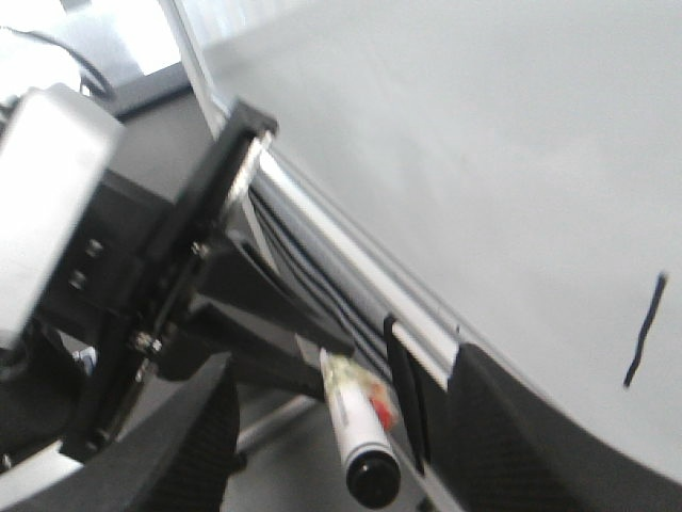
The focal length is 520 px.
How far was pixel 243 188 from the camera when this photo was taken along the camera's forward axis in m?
0.225

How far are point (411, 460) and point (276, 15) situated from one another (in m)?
0.563

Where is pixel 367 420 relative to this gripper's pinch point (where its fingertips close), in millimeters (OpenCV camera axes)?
(5, 15, 22)

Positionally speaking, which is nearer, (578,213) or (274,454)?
(578,213)

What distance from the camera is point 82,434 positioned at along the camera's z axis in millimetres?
213

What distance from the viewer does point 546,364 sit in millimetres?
266

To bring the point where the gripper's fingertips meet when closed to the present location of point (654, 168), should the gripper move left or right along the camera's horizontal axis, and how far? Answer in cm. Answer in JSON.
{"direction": "right", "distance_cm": 9.3}

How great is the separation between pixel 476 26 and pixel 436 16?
0.080 feet

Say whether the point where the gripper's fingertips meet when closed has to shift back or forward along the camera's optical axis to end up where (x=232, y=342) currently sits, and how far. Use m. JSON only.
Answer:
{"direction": "forward", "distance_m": 0.100}

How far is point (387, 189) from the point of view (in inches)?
13.25

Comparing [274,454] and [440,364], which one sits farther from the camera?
[274,454]

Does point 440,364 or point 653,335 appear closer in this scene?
point 653,335

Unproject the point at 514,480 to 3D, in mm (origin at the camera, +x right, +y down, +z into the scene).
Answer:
(26, 36, 81)

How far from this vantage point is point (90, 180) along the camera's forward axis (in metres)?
0.140

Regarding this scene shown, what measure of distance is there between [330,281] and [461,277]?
0.315m

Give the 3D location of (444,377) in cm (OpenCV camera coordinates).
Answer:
(8.0, 10.6, 42.0)

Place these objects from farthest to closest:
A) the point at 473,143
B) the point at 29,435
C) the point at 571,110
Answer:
the point at 29,435
the point at 473,143
the point at 571,110

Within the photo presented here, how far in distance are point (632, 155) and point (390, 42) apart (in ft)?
0.435

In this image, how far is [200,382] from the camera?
0.096 meters

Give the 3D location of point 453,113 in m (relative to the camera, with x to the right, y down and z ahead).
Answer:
(0.049, -0.059, 0.235)

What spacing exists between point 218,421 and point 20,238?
0.079m

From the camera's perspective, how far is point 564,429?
7.8 cm

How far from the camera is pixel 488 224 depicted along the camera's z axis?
0.251m

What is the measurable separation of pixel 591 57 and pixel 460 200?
0.360 feet

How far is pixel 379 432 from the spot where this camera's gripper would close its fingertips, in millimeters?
25

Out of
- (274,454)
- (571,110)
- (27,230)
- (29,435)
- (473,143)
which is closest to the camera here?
(27,230)

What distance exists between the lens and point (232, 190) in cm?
22.2
